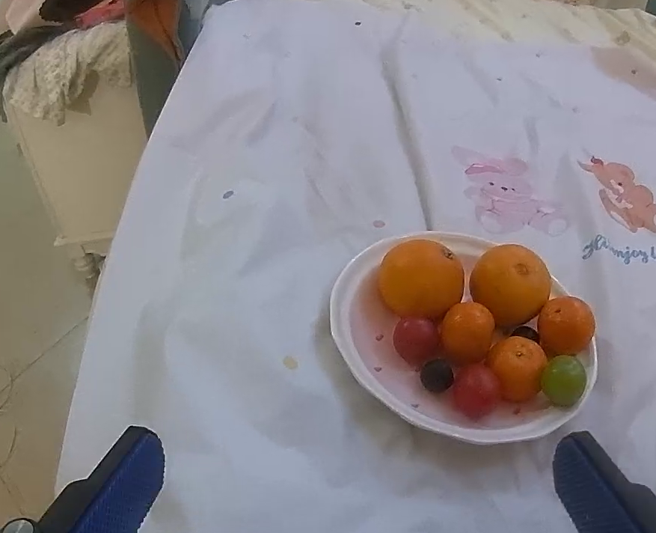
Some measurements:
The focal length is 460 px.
> depth check: the point at (80, 383) beyond the point at (146, 438)?
Yes
> The point at (614, 105) or the point at (387, 370), farther from camera?
The point at (614, 105)
> What distance separates the point at (622, 300) from the camera?
13.6 inches
> Please tell me the depth of the point at (319, 370) as seen from the camera.
11.2 inches
> If I'm looking through this camera, how far away is the point at (431, 292)?
12.2 inches
> Estimate the true distance between the point at (319, 370) and the point at (622, 300).
10.7 inches
